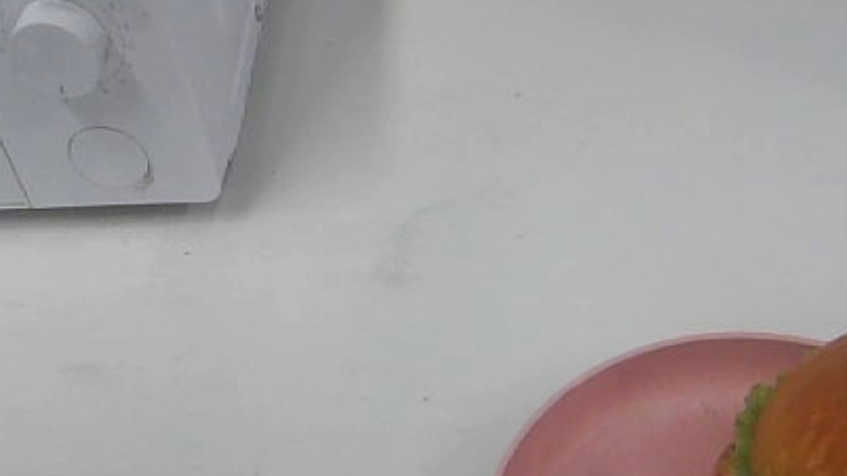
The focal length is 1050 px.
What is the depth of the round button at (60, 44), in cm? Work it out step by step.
Physical span: about 3.8 cm
Edge pixels: (40, 86), (80, 7)
Span in the image = sqrt((80 - 40)^2 + (86 - 7)^2) = 89 px
Distance from the camera = focal length * physical span / span in the image = 1050 * 3.8 / 89 = 44.8 cm
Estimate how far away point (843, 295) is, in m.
0.482
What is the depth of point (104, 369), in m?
0.469
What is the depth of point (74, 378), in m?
0.466
